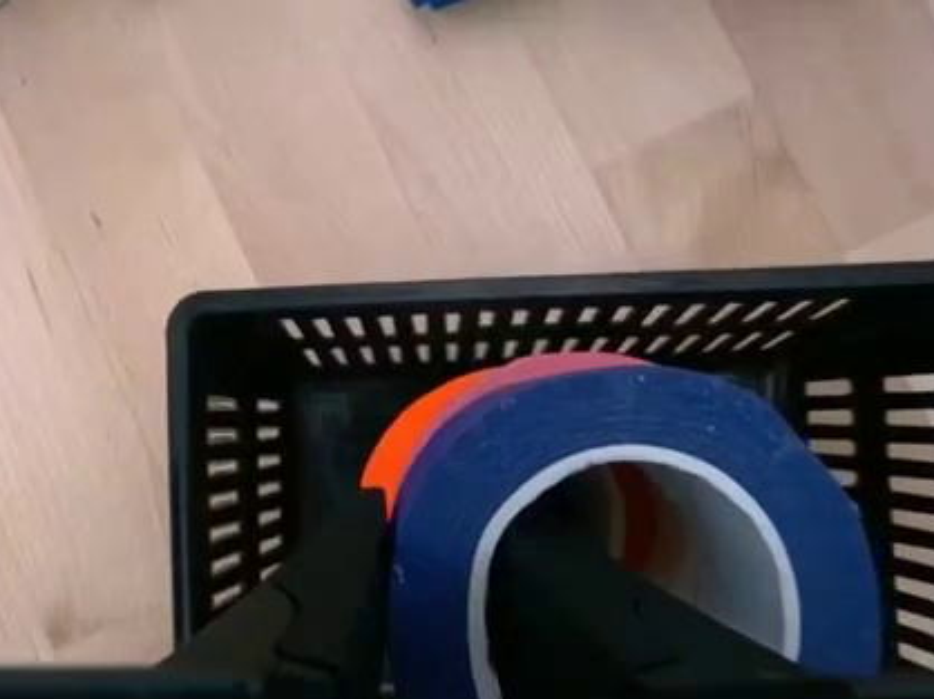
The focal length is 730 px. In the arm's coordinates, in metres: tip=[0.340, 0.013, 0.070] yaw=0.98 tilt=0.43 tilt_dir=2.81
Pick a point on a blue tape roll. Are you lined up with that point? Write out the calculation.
Blue tape roll: at (655, 414)
Going straight down, the gripper lands at: (443, 525)
Offset right in the image ~ 0.026 m
Offset up in the image ~ 0.016 m
Image right, in the arm's axes = (cos(yaw), sin(yaw)) = (cos(0.98), sin(0.98)) = (0.557, 0.830)
Image up, in the arm's axes = (-sin(yaw), cos(yaw)) = (-0.830, 0.557)
Move = offset right * image right + offset up * image up = 0.026 * (0.557, 0.830) + 0.016 * (-0.830, 0.557) = (0.001, 0.030) m
Target = tip + move = (0.340, 0.013) + (0.001, 0.030) = (0.341, 0.043) m
Distance to move = sqrt(0.001**2 + 0.030**2) = 0.030 m
Lined up (within 0.02 m)? 0.030 >= 0.02, so no
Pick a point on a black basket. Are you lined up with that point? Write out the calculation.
Black basket: at (863, 342)
Going straight down, the gripper lands at: (443, 525)
Offset right in the image ~ 0.090 m
Offset up in the image ~ 0.035 m
Image right, in the arm's axes = (cos(yaw), sin(yaw)) = (cos(0.98), sin(0.98)) = (0.557, 0.830)
Image up, in the arm's axes = (-sin(yaw), cos(yaw)) = (-0.830, 0.557)
Move = offset right * image right + offset up * image up = 0.090 * (0.557, 0.830) + 0.035 * (-0.830, 0.557) = (0.021, 0.094) m
Target = tip + move = (0.340, 0.013) + (0.021, 0.094) = (0.361, 0.107) m
Distance to move = sqrt(0.021**2 + 0.094**2) = 0.096 m
Lined up (within 0.02 m)? 0.096 >= 0.02, so no
